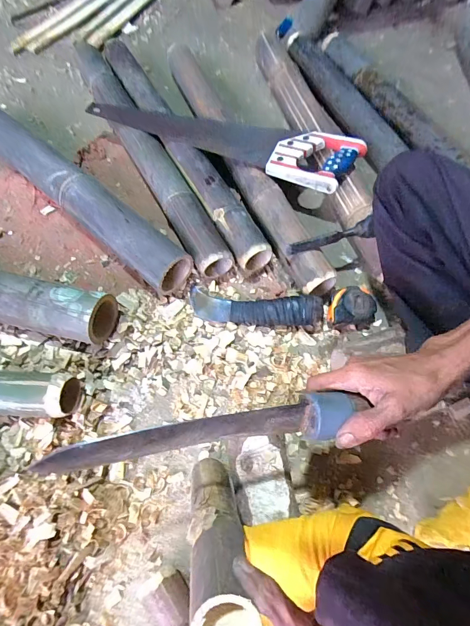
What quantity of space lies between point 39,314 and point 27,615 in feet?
1.100

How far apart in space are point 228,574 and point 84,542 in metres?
0.253

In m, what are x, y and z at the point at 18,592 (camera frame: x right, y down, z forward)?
(-0.234, 0.304, 0.377)

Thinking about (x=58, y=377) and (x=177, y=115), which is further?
(x=177, y=115)

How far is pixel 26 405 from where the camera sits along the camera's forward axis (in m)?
0.427

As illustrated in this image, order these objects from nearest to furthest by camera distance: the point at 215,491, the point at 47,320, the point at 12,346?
1. the point at 215,491
2. the point at 47,320
3. the point at 12,346

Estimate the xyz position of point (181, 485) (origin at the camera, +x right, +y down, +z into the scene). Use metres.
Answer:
(-0.070, 0.225, 0.455)

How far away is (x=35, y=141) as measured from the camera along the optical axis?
61.4 cm

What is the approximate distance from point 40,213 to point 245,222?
374 mm

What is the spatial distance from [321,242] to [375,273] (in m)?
0.109

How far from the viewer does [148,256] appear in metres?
0.508

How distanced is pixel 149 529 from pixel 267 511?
6.20 inches

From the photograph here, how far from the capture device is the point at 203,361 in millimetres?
517

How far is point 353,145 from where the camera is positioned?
22.94 inches

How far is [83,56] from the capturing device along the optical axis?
0.774 meters

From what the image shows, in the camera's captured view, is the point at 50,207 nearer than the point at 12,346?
No

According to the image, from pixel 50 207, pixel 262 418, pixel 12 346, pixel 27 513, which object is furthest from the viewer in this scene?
pixel 50 207

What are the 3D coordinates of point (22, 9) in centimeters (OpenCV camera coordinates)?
(-57.3, -82.1, 93.9)

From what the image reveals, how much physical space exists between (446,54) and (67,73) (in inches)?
34.16

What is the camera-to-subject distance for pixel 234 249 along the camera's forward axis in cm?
54.4

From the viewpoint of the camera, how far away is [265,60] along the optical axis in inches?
30.33

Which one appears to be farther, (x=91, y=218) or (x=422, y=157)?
(x=91, y=218)

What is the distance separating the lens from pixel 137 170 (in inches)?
25.29
